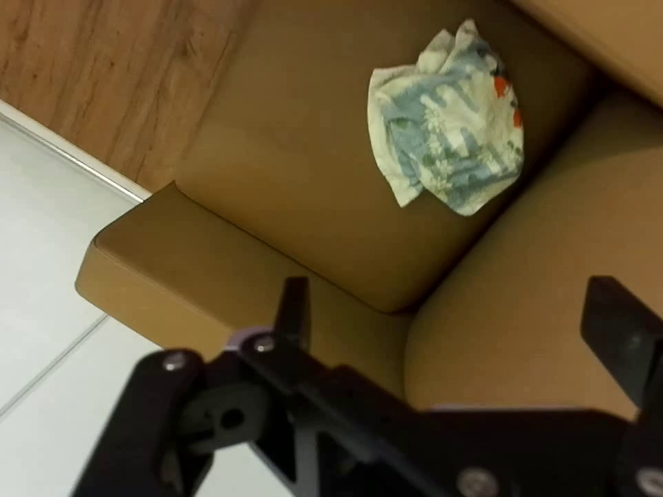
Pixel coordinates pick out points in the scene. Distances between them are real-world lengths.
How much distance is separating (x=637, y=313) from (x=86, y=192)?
1434mm

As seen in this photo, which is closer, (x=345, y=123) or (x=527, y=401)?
(x=527, y=401)

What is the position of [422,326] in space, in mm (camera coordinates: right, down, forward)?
(164, 140, 903)

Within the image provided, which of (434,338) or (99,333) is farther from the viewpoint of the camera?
(99,333)

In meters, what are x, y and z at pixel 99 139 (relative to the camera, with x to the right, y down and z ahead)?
(-0.616, -0.291, 1.385)

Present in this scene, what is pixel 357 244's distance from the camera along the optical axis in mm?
890

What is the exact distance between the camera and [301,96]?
0.79 m

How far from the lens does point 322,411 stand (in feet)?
0.29

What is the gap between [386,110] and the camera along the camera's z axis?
2.416ft

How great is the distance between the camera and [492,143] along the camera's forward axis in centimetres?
74.5

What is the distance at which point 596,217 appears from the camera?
607 mm

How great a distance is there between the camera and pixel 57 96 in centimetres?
136.3

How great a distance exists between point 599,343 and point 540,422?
7.0 cm

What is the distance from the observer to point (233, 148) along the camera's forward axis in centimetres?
85.5

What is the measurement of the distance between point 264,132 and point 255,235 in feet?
0.63

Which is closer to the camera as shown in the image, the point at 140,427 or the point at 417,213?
the point at 140,427

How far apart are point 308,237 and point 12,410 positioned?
1.945 ft
